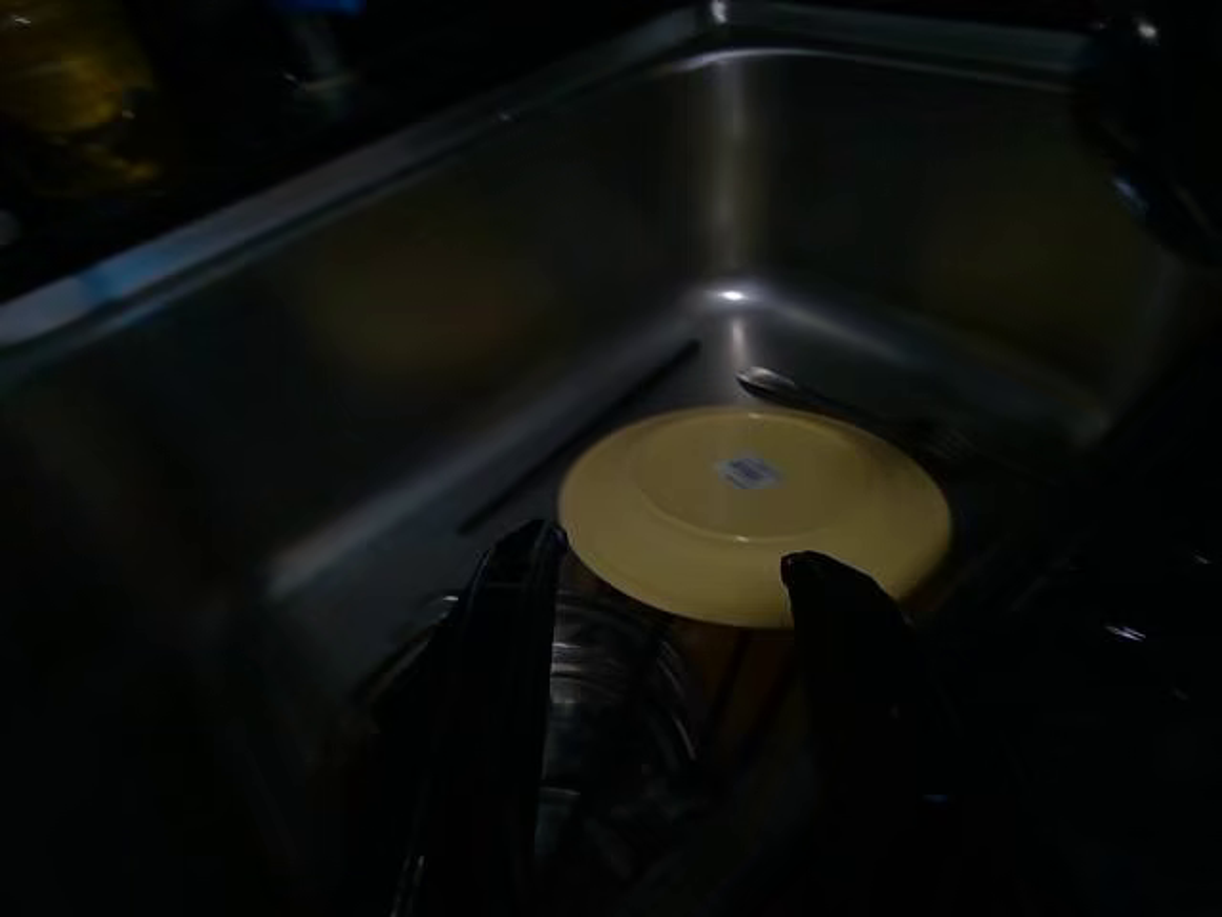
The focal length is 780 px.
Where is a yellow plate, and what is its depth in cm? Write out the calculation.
Pixel: (755, 512)
Edges: (557, 509), (949, 526)
Size in the image = sqrt((949 - 557)^2 + (526 - 509)^2) = 392 px
True size: about 20.2 cm
Distance = focal length * true size / size in the image = 780 * 20.2 / 392 = 40.2 cm
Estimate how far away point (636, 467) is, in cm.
43.4
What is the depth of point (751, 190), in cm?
50.3
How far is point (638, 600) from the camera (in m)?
0.384
